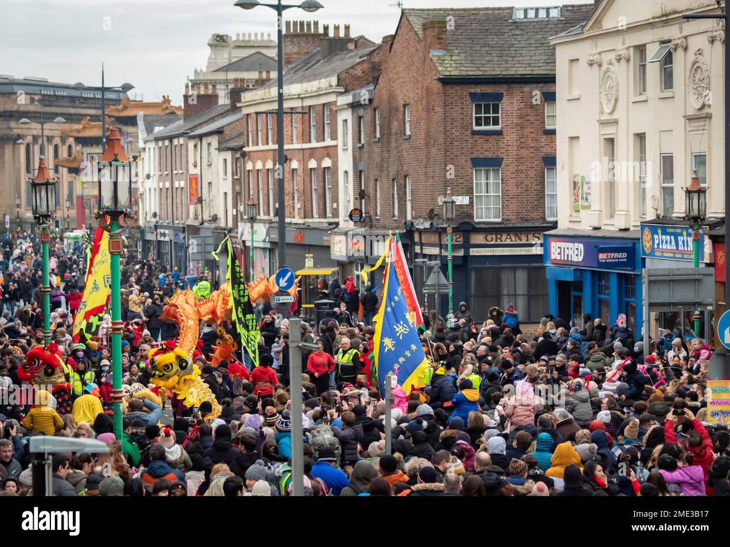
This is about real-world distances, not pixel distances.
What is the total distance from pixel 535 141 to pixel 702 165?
12.1 metres

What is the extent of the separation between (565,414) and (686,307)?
14.7 feet

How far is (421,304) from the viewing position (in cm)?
3984

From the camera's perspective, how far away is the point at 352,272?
1852 inches

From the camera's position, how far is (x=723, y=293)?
24577 mm

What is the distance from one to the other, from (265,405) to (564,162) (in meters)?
20.3

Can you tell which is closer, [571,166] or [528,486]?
[528,486]

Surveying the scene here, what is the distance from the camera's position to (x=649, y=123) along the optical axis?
94.5ft

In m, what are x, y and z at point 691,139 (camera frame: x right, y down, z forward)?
(6.92, -2.85, 26.90)

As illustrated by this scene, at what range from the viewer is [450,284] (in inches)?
1300

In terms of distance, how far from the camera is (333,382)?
20516 mm

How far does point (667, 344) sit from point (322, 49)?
115 feet

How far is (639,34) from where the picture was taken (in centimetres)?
2926

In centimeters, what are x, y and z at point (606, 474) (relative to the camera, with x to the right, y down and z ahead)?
(216, 179, 1132)

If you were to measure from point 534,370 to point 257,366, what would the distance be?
4.88 metres

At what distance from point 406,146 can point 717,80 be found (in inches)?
670

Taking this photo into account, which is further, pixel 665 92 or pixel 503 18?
pixel 503 18

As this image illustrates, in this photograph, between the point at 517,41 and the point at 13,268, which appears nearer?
the point at 517,41

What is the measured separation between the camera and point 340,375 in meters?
20.0

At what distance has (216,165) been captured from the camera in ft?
212

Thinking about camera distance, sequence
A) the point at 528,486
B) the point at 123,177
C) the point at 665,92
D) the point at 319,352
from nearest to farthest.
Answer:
the point at 528,486 → the point at 123,177 → the point at 319,352 → the point at 665,92

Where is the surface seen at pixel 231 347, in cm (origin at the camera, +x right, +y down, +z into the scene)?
(-234, 130, 2216)

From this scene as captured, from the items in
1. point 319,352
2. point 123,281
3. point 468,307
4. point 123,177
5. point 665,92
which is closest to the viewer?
point 123,177
